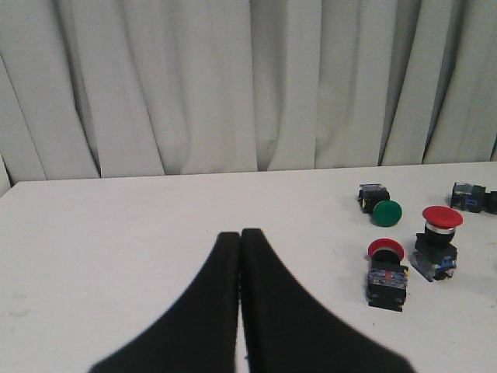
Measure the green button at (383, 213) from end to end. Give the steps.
Actual size ≈ 3.8 cm
Edge pixels: (372, 213), (401, 213)
Apparent size = 401 − 372 = 29 px
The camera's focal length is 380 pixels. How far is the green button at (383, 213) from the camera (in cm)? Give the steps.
Depth = focal length × actual size / apparent size = 380 × 3.8 / 29 = 49.8 cm
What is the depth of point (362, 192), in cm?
57.0
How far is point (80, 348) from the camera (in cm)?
37.2
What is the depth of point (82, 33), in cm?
56.4
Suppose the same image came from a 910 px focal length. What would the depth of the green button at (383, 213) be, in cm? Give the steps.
Depth = focal length × actual size / apparent size = 910 × 3.8 / 29 = 119.2 cm
